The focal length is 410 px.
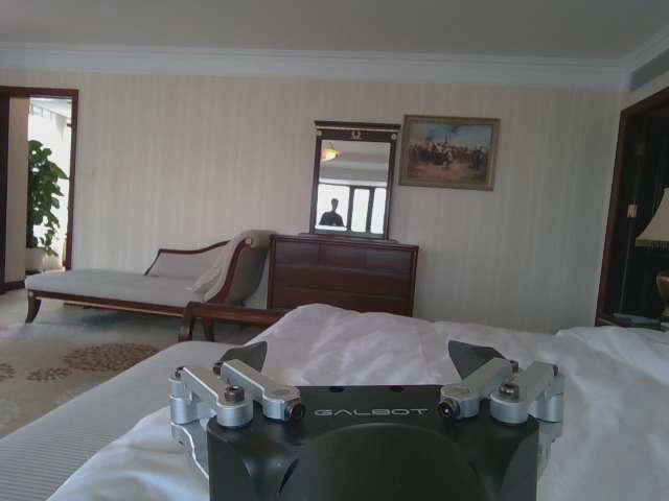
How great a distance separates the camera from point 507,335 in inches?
59.04

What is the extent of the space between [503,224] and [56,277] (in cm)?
367.5

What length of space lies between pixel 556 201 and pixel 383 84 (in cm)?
176.5

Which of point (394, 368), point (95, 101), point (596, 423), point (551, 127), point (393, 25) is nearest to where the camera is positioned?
point (596, 423)

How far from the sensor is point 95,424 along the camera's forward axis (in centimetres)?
98.9

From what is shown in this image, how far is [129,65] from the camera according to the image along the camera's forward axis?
3.77 m

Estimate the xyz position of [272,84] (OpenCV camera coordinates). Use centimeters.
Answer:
(-56.8, -152.4, 363.1)

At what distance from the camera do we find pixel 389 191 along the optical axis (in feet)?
11.57

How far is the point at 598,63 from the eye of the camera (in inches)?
129.55

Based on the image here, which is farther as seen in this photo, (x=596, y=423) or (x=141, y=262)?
(x=141, y=262)

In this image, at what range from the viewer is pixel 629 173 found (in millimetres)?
3184

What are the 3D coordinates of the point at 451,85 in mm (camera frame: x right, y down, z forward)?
(966, -1443, 3456)

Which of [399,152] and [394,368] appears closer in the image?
[394,368]

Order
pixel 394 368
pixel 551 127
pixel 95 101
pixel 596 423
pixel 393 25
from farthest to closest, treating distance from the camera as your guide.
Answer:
pixel 95 101, pixel 551 127, pixel 393 25, pixel 394 368, pixel 596 423

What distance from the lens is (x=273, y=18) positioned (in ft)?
9.88

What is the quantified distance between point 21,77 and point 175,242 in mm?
2200

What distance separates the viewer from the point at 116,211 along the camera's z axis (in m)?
3.85

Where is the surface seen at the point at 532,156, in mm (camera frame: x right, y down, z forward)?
(1632, -833, 3409)

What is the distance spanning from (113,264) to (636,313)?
4.51 metres

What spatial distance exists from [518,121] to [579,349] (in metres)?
2.59

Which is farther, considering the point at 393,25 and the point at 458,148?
the point at 458,148

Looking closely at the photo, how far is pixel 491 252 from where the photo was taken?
3.49 metres

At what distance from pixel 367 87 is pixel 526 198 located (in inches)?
64.87
